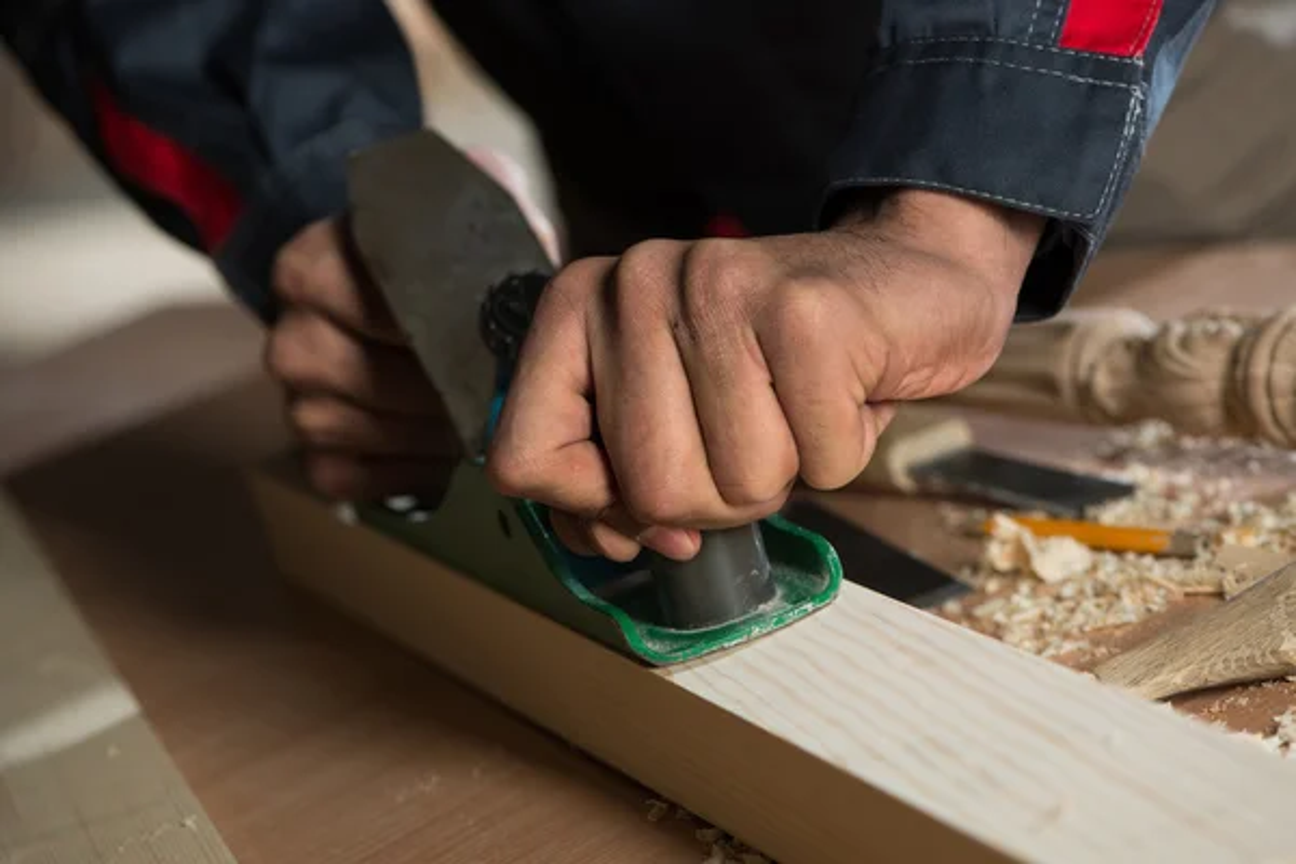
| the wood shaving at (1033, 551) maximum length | 3.7 centimetres |
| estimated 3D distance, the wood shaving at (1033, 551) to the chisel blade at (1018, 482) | 8.0 centimetres |
